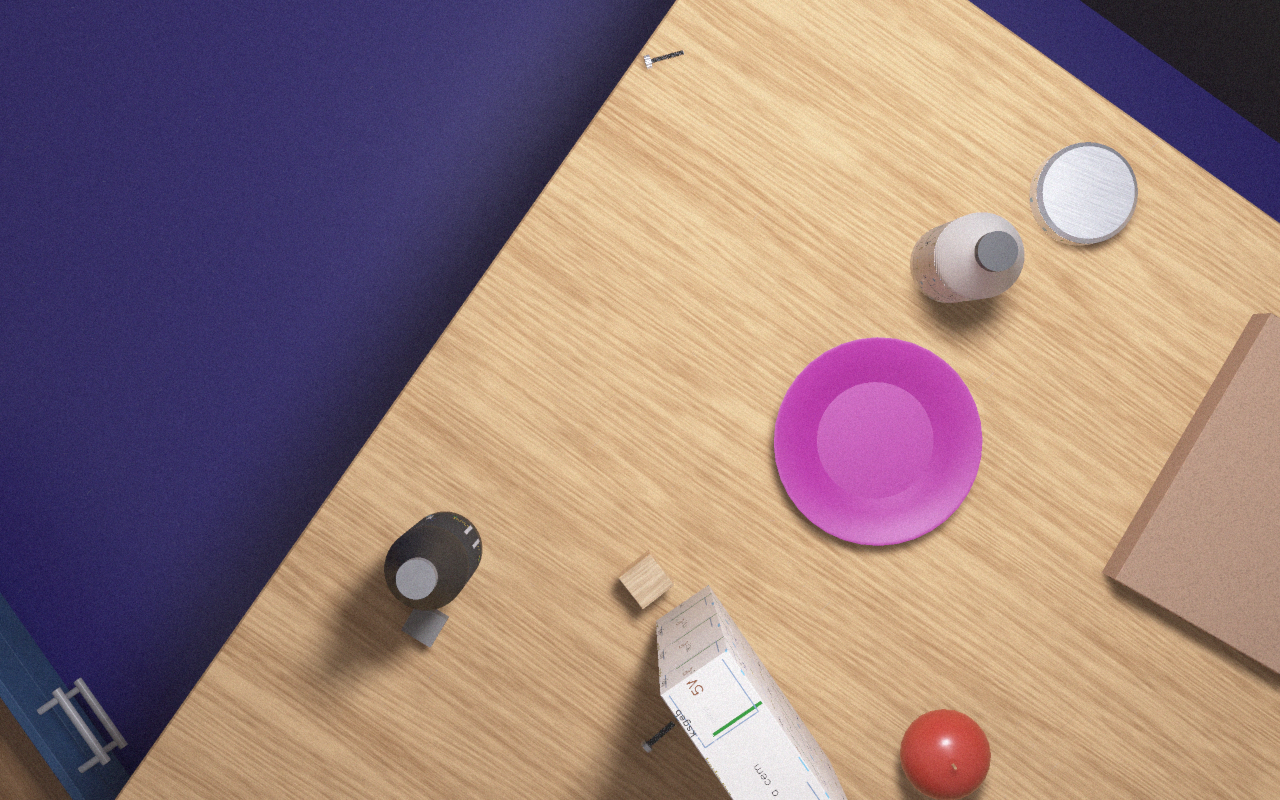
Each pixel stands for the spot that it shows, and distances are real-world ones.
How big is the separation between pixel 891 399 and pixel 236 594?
40.76 inches

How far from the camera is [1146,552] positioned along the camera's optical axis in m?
1.383

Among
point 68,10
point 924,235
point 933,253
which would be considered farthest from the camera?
point 68,10

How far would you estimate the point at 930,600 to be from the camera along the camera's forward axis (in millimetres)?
1427

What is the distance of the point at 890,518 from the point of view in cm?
141.3

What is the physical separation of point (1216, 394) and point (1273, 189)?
0.807 metres

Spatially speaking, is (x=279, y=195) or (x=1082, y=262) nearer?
(x=1082, y=262)

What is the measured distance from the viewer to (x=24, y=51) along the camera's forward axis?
208.5 centimetres

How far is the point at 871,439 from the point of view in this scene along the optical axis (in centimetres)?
141.9

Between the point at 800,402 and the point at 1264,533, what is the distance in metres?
0.402

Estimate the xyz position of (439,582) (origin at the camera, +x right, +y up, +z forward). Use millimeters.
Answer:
(-153, -140, 1265)

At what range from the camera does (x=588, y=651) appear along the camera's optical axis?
142.9 cm

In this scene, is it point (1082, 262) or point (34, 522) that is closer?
point (1082, 262)

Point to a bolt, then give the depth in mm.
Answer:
(656, 737), 1424 mm

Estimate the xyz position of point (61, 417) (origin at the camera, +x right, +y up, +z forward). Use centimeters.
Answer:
(-73.5, -2.2, 210.0)

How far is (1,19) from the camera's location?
6.836 feet

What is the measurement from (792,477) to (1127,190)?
36.9 centimetres

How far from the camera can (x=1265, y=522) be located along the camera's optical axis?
1.382 m
